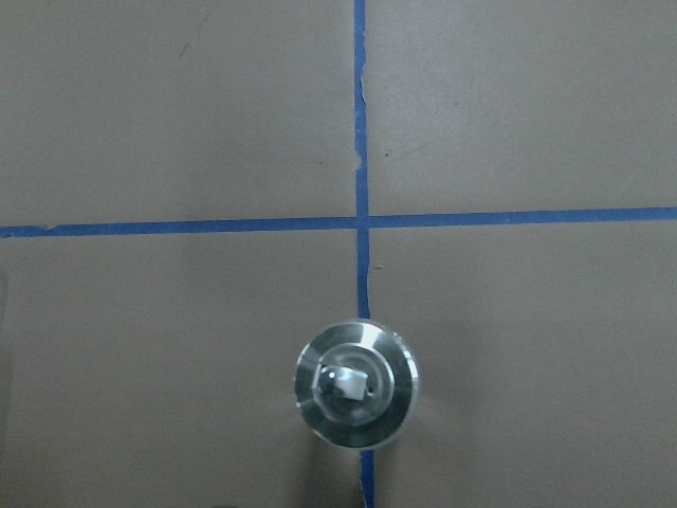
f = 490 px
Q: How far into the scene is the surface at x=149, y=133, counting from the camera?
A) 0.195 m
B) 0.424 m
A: B
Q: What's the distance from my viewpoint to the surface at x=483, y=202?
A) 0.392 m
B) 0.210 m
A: A
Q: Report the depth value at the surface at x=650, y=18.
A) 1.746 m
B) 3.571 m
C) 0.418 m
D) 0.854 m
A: C
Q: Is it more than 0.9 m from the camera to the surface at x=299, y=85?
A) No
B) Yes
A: A
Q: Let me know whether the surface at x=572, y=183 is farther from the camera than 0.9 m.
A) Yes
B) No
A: B
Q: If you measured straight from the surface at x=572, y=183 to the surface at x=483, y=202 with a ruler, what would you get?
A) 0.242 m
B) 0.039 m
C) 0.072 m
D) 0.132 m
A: C
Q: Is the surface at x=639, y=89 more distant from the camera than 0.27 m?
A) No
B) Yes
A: B
